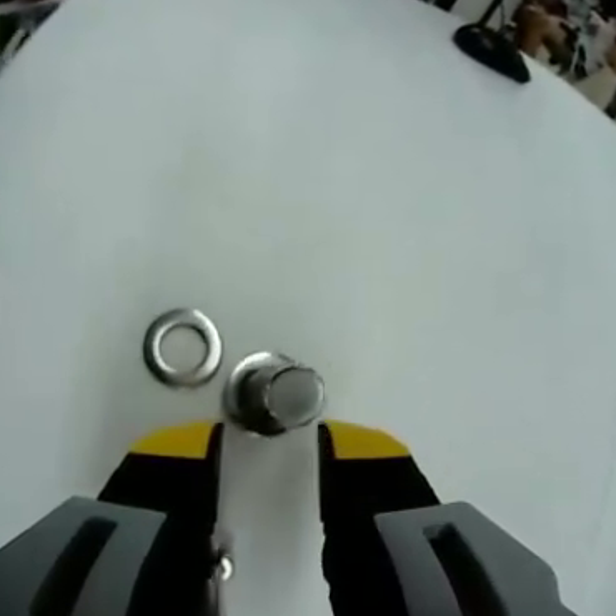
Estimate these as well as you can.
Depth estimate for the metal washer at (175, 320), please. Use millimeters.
158

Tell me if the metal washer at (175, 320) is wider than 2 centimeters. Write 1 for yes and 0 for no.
1

